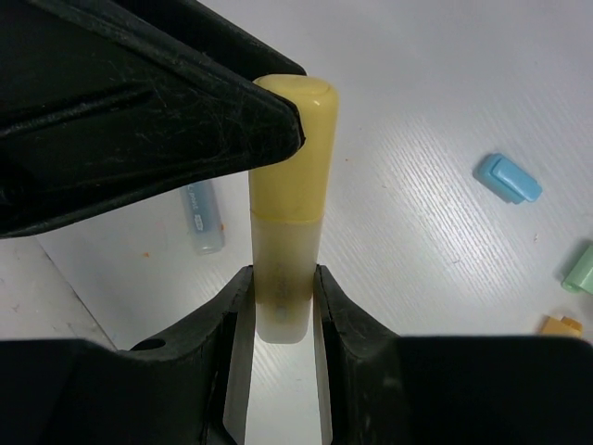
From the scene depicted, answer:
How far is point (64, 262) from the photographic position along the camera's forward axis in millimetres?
316

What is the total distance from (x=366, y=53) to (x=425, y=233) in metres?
0.15

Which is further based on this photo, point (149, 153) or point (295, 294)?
point (295, 294)

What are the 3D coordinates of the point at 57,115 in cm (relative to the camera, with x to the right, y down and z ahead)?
(-5.4, -2.5, 8.1)

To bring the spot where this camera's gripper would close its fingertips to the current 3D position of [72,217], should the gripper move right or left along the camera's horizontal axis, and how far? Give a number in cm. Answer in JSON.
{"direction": "left", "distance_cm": 5.1}

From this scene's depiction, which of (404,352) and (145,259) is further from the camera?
(145,259)

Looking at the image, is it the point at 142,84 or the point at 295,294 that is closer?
the point at 142,84

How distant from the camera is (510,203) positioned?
0.954 ft

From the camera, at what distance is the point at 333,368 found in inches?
2.43

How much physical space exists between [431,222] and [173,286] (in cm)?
22.1

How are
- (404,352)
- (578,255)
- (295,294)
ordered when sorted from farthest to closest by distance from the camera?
(578,255), (295,294), (404,352)

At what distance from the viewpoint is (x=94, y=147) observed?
0.284ft

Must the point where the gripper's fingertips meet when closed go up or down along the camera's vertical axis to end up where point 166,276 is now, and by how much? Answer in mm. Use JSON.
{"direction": "down", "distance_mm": 25}

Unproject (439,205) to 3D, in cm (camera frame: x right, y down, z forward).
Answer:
(11.4, -1.6, 29.4)

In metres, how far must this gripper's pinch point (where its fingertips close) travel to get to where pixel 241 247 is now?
0.16

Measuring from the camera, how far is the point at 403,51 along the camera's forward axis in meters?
0.28

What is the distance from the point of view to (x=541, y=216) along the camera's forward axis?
29.0 cm

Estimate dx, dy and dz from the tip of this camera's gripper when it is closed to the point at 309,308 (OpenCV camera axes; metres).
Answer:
(0.010, 0.015, 0.001)

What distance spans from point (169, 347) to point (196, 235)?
0.24 metres

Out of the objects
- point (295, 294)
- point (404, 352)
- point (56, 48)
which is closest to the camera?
point (404, 352)

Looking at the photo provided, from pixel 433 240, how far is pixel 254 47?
23.9 cm

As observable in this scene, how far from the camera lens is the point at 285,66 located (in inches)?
4.09

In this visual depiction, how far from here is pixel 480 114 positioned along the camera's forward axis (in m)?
0.28

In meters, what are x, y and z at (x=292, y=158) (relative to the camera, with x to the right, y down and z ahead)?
(-0.002, -0.018, 0.098)

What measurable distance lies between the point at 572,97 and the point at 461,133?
0.286 feet

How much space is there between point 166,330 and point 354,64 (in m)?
0.26

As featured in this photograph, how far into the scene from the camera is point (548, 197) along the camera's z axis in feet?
0.95
